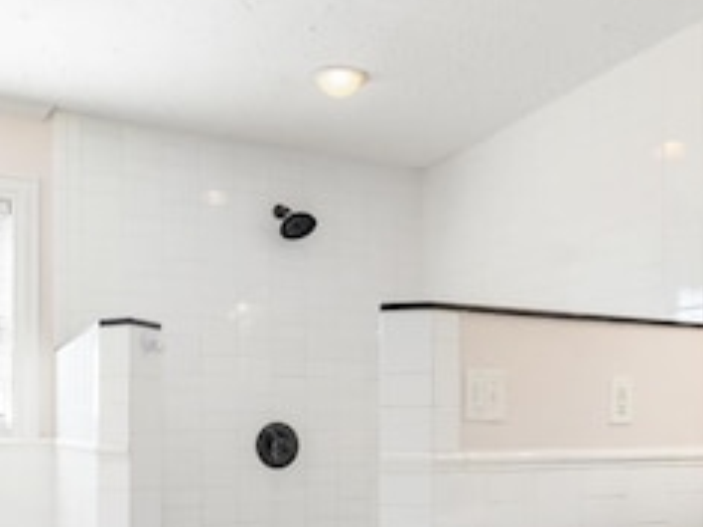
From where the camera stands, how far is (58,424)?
3121 mm

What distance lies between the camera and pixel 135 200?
3489 mm

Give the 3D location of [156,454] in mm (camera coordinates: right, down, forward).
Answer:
(-583, 573, 2415)

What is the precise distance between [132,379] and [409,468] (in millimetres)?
878

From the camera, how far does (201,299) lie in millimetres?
3525

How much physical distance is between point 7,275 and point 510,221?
200 cm

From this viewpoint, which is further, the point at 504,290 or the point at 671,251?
the point at 504,290

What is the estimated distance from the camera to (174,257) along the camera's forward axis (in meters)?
3.51

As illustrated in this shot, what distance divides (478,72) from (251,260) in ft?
4.06

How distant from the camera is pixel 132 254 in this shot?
3.44 meters

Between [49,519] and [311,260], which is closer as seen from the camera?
[49,519]

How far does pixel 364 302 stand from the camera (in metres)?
3.88

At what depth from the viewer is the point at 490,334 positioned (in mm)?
2088

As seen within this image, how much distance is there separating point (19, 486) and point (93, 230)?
3.45 ft

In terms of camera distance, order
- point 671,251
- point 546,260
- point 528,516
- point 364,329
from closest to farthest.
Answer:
point 528,516 < point 671,251 < point 546,260 < point 364,329

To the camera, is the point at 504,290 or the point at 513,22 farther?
the point at 504,290

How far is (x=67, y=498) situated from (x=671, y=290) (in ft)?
7.12

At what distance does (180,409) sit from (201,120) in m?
1.17

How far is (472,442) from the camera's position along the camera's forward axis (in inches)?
78.9

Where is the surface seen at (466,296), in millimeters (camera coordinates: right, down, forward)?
(497, 164, 3696)

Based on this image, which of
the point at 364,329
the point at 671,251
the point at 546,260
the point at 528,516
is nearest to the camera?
the point at 528,516

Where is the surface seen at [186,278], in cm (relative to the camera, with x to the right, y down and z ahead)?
(-70, 8, 352)

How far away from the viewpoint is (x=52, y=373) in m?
3.22
